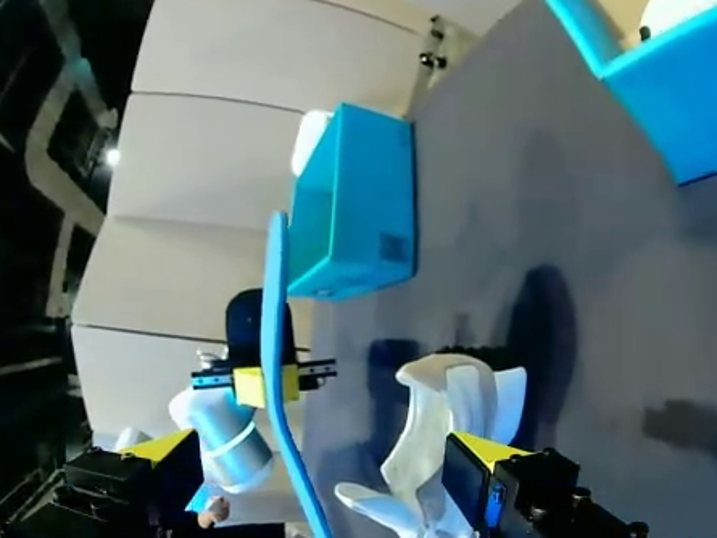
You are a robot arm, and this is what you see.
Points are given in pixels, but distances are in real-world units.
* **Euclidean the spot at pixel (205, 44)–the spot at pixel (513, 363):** 222.8 cm
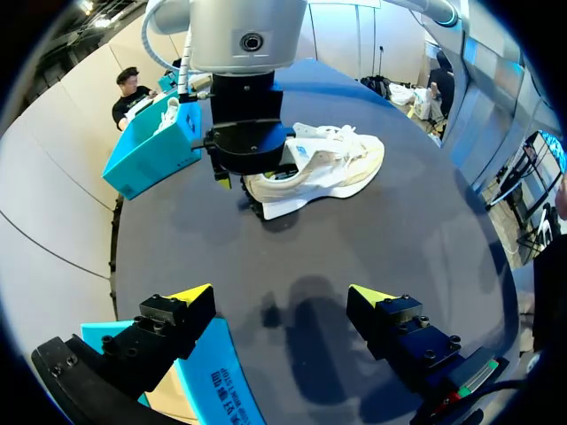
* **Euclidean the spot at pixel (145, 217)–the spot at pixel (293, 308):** 44.1 cm
